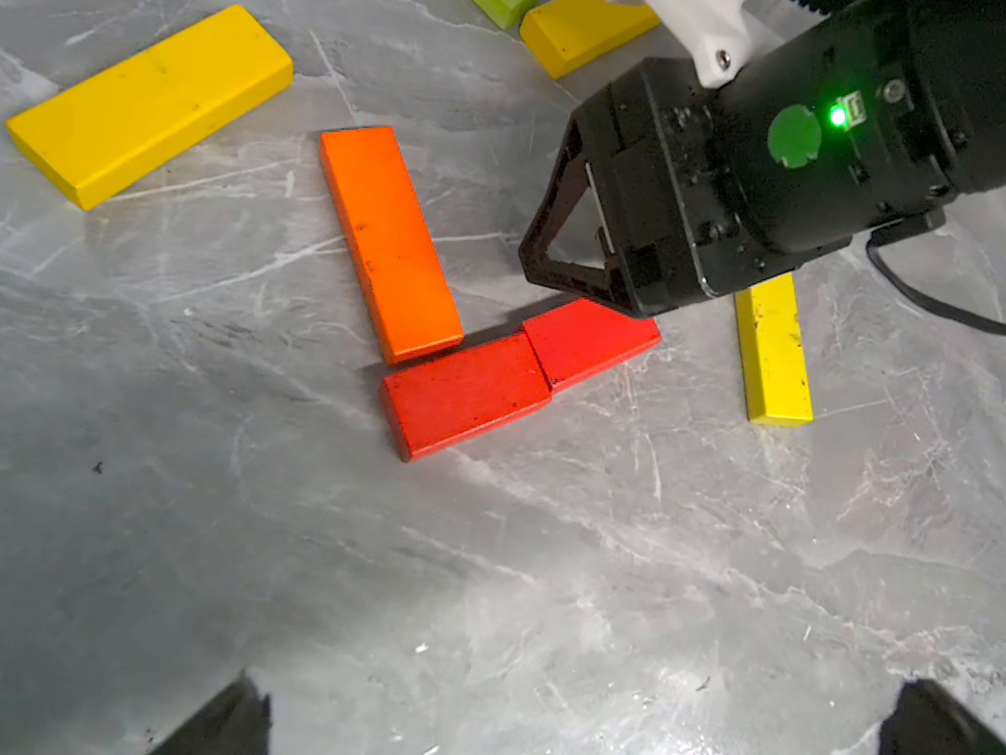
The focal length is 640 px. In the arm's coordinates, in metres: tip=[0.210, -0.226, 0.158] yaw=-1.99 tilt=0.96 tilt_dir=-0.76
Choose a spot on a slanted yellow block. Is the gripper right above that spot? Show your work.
Slanted yellow block: pixel (781, 326)
Going straight down, the gripper lands at: (408, 680)
Error right in the image ≈ 0.163 m
Error up in the image ≈ 0.145 m
Image right, in the arm's axes = (cos(yaw), sin(yaw)) = (cos(-1.99), sin(-1.99)) = (-0.407, -0.913)
Image up, in the arm's axes = (-sin(yaw), cos(yaw)) = (0.913, -0.407)
Move = error right × image right + error up × image up = 0.163 × (-0.407, -0.913) + 0.145 × (0.913, -0.407) = (0.066, -0.208) m
New position = tip + move = (0.210, -0.226) + (0.066, -0.208) = (0.276, -0.434) m
Distance to move = √(0.066² + (-0.208)²) = 0.218 m
Lined up (within 0.02 m)? 0.218 ≥ 0.02, so no
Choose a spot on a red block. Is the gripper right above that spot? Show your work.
Red block: pixel (461, 394)
Going straight down, the gripper lands at: (408, 680)
Error right in the image ≈ 0.006 m
Error up in the image ≈ 0.089 m
Image right, in the arm's axes = (cos(yaw), sin(yaw)) = (cos(-1.99), sin(-1.99)) = (-0.407, -0.913)
Image up, in the arm's axes = (-sin(yaw), cos(yaw)) = (0.913, -0.407)
Move = error right × image right + error up × image up = 0.006 × (-0.407, -0.913) + 0.089 × (0.913, -0.407) = (0.079, -0.042) m
New position = tip + move = (0.210, -0.226) + (0.079, -0.042) = (0.289, -0.268) m
Distance to move = √(0.079² + (-0.042)²) = 0.089 m
Lined up (within 0.02 m)? 0.089 ≥ 0.02, so no
